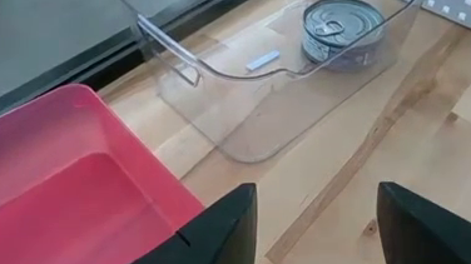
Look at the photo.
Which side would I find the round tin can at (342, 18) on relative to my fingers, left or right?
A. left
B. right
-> B.
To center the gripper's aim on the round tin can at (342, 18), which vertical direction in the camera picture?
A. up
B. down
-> A.
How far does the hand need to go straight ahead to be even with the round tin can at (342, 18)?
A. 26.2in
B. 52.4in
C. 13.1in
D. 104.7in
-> C.
